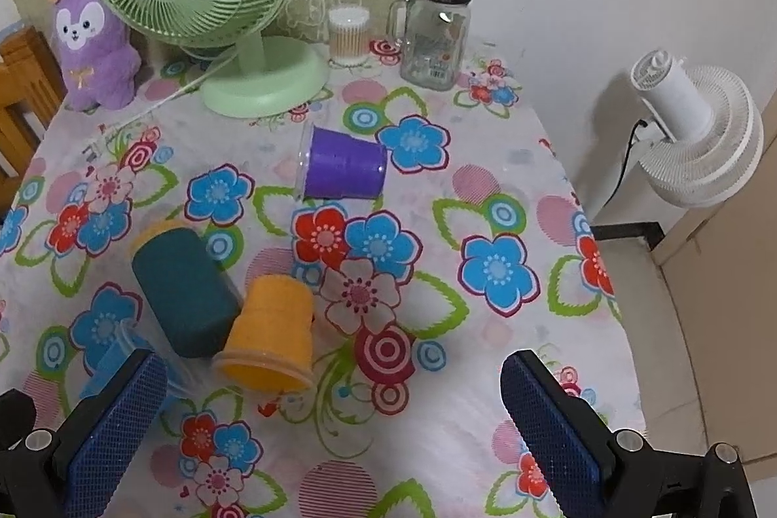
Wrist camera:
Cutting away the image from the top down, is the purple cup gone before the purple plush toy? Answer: No.
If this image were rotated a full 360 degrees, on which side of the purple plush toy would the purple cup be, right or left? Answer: Right.
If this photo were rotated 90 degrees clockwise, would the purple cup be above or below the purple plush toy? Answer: Below.
